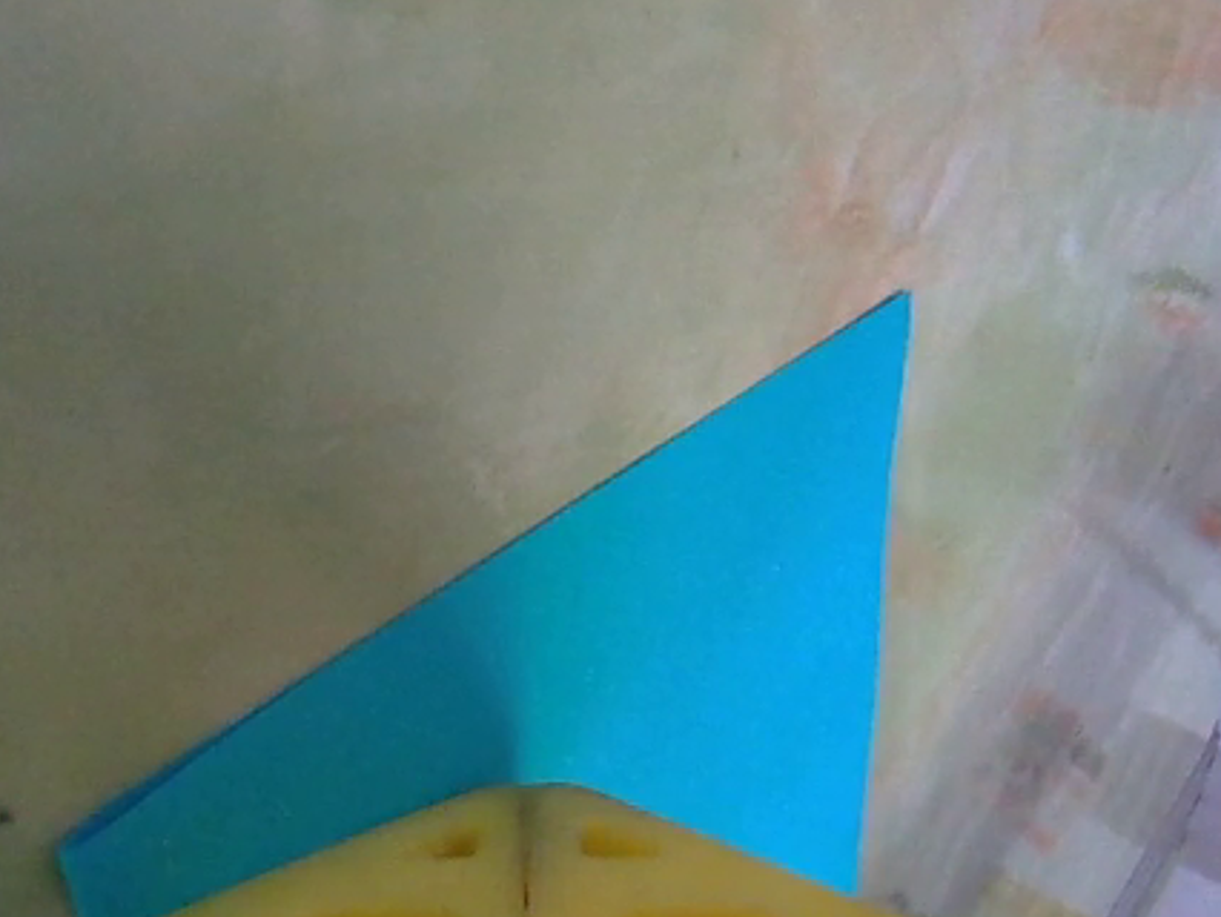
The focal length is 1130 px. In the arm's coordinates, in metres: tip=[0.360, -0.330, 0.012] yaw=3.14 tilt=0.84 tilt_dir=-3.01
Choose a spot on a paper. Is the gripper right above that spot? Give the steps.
Paper: pixel (686, 623)
Going straight down, the gripper lands at: (526, 772)
Error right in the image ≈ 0.022 m
Error up in the image ≈ 0.005 m
Image right, in the arm's axes = (cos(yaw), sin(yaw)) = (cos(3.14), sin(3.14)) = (-1.000, 0.002)
Image up, in the arm's axes = (-sin(yaw), cos(yaw)) = (-0.002, -1.000)
Move = error right · image right + error up · image up = 0.022 · (-1.000, 0.002) + 0.005 · (-0.002, -1.000) = (-0.022, -0.005) m
Target = tip + move = (0.360, -0.330) + (-0.022, -0.005) = (0.338, -0.335) m
Length of the move = √((-0.022)² + (-0.005)²) = 0.023 m
Lined up (within 0.02 m)? 0.023 ≥ 0.02, so no
